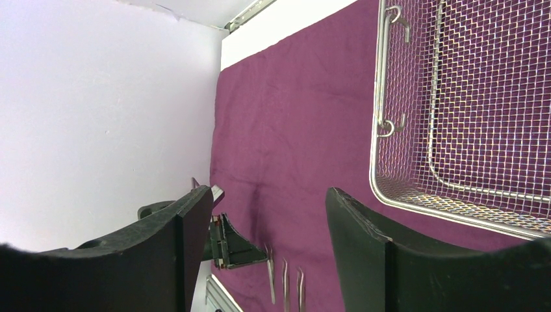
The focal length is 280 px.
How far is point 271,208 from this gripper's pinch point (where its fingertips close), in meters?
0.42

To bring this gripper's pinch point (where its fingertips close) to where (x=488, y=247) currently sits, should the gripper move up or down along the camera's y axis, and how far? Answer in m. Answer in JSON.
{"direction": "down", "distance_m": 0.063}

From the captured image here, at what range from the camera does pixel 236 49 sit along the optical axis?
73.5cm

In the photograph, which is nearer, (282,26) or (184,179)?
(282,26)

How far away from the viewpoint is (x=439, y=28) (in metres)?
0.29

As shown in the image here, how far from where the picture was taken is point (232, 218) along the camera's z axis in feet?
2.34

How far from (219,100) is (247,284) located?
0.49 m

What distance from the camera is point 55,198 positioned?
0.66 metres

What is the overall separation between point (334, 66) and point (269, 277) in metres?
0.41

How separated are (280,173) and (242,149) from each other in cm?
16.8

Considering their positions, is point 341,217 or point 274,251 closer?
point 341,217

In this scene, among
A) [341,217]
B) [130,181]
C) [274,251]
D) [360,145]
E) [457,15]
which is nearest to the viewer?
[341,217]

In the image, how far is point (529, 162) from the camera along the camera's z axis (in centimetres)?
22.7

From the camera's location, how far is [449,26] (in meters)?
0.28

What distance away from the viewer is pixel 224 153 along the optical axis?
0.77m

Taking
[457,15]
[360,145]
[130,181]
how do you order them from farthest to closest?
[130,181], [360,145], [457,15]

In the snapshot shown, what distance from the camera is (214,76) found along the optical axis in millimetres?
833

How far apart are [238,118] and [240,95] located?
0.190ft

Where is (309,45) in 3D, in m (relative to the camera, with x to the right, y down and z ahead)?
(0.061, -0.185, 0.474)

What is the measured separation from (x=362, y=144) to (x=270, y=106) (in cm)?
25.1

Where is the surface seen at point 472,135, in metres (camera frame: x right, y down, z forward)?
(0.188, -0.019, 0.264)

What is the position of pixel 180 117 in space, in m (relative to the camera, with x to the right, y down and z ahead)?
(-0.262, -0.107, 0.791)

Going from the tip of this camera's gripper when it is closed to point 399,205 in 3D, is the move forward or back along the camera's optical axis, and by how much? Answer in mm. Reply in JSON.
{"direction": "forward", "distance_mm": 103}

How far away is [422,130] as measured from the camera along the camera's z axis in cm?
30.4

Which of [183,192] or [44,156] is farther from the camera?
[183,192]

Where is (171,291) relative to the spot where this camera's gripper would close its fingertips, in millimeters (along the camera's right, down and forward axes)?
(-30, 26, -58)

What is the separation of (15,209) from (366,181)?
74.6cm
